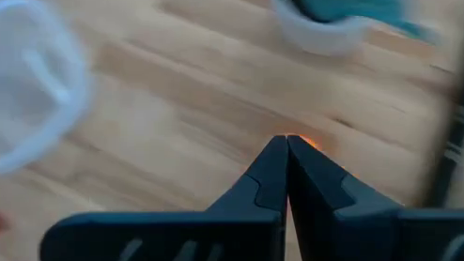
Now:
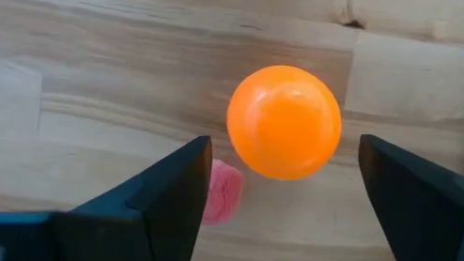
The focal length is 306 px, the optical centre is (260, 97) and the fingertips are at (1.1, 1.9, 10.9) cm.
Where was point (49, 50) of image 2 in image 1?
[182, 99]
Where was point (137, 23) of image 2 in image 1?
[230, 96]
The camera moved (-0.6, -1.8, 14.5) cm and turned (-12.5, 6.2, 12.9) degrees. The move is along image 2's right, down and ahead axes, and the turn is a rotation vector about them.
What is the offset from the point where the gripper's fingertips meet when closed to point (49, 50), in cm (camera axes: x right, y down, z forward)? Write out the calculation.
Same point in image 1: (182, 99)
Lens distortion: small
With the camera's turn undone = (182, 99) rotated by (12.5, -6.2, -12.9) degrees = (139, 53)
Parallax in x = 139 − 49 = 90 px
Pixels from centre = 139 − 260 = -121 px
Depth = (focal length × move right − pixels from centre × move ahead) / parallax = (306 × (-0.6) − (-121) × 14.5) / 90 = (-183.6 − (-1754.5)) / 90 = 1570.9 / 90 = 17.5 cm
Right of the camera ≈ -12.3 cm
Down from the camera ≈ -2.7 cm
From the fingertips = (right, down, depth) − fingertips = (-12.3, -2.7, 17.5) − (1.1, 1.9, 10.9) = (-13.4, -4.6, 6.6) cm
Is that point where the fingertips would close? no
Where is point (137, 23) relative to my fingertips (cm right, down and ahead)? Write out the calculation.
Same point in image 1: (230, 96)
Lens distortion: small
With the camera's turn undone = (230, 96) rotated by (12.5, -6.2, -12.9) degrees = (188, 39)
Parallax in x = 188 − 137 = 51 px
Pixels from centre = 188 − 260 = -72 px
Depth = (focal length × move right − pixels from centre × move ahead) / parallax = (306 × (-0.6) − (-72) × 14.5) / 51 = (-183.6 − (-1044)) / 51 = 860.4 / 51 = 16.9 cm
Right of the camera = (x − centre x) × depth / focal length = (137 − 260) × 16.9 / 306 = -6.8 cm
Down from the camera = (y − centre y) × depth / focal length = (23 − 97) × 16.9 / 306 = -4.1 cm
From the fingertips = (right, down, depth) − fingertips = (-6.8, -4.1, 16.9) − (1.1, 1.9, 10.9) = (-7.9, -6.0, 6.0) cm
Is that point where the fingertips would close? no
